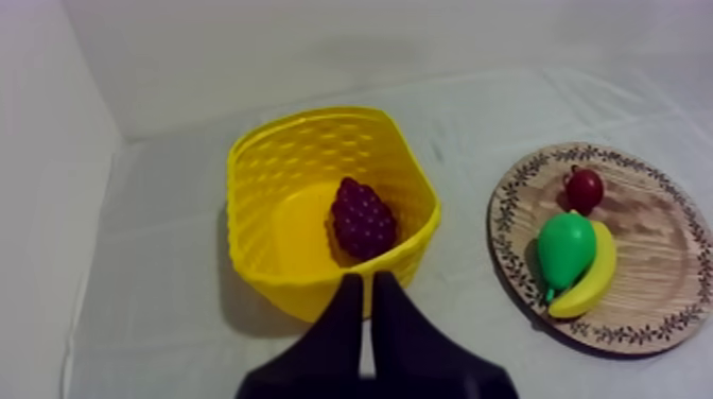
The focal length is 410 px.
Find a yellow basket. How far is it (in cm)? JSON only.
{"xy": [250, 170], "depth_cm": 47.4}
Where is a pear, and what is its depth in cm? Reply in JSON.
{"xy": [563, 246], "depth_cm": 37.5}
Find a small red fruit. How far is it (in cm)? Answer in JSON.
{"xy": [584, 189], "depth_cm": 44.2}
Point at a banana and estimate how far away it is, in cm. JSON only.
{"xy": [589, 289], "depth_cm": 35.5}
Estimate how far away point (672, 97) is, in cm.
62.1
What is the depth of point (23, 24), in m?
0.379
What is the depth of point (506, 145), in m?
0.567
